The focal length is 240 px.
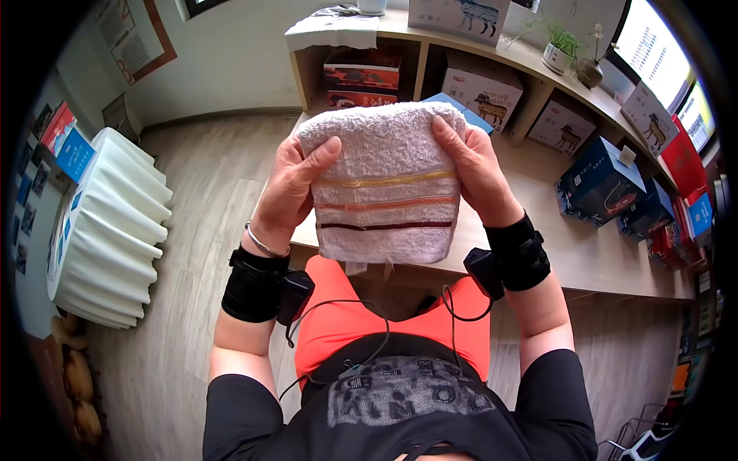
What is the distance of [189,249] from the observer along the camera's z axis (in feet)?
3.75

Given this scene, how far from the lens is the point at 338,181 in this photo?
0.22 m

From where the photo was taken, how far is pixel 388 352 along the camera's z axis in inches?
15.31

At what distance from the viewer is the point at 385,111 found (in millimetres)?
195

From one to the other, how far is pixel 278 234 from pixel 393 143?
0.480 ft

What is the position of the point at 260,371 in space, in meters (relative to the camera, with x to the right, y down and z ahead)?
(-0.141, 0.173, 0.238)

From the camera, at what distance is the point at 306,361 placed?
445mm

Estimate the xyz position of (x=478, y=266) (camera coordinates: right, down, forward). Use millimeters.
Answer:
(125, 36, 254)

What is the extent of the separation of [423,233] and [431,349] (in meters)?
0.29

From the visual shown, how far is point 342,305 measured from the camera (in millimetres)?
532

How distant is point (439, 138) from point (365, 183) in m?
0.09

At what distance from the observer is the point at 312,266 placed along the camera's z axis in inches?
25.68

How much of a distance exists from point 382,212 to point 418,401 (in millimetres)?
218

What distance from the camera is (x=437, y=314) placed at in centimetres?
55.8

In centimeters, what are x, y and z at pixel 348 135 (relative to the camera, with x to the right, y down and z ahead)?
(-2.0, -8.9, 19.5)

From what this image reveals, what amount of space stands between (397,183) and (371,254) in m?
0.09

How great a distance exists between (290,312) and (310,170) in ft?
0.54

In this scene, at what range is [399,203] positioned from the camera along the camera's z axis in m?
0.25
